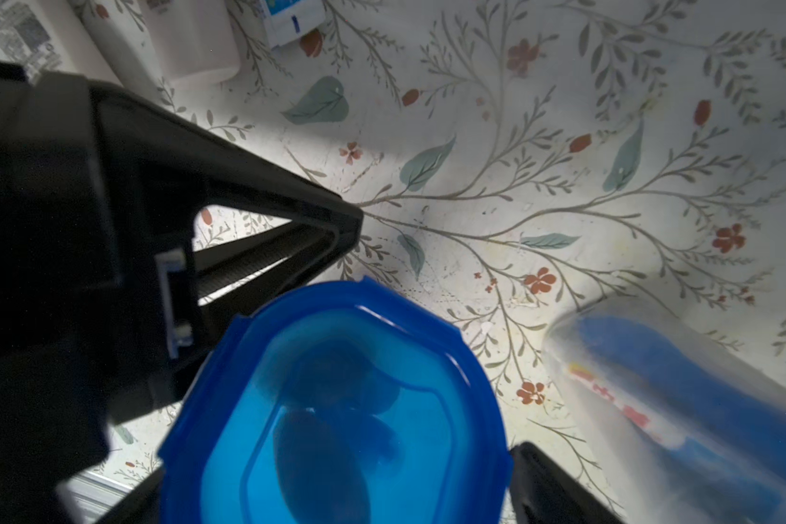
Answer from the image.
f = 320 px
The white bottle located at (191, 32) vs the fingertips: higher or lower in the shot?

In the shot, the white bottle located at (191, 32) appears higher than the fingertips.

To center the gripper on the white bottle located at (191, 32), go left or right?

It's left for the white bottle located at (191, 32).

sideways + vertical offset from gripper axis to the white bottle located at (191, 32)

Move the gripper 7.3 centimetres left and 11.5 centimetres up.

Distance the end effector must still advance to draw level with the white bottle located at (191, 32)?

10.0 centimetres along the approach axis.

